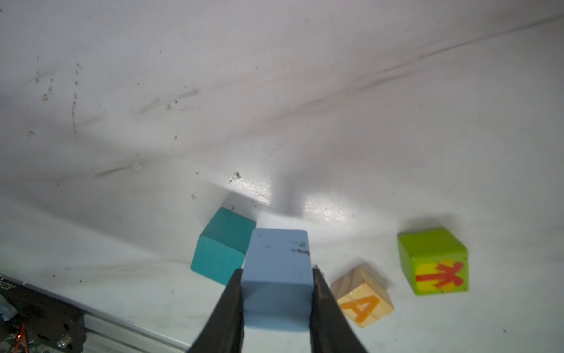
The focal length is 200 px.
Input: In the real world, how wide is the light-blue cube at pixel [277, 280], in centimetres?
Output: 2.9 centimetres
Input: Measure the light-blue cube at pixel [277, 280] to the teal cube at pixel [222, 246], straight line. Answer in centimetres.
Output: 5.0 centimetres
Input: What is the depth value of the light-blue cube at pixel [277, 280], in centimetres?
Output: 8.1 centimetres
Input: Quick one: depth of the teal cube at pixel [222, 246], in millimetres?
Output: 118 millimetres
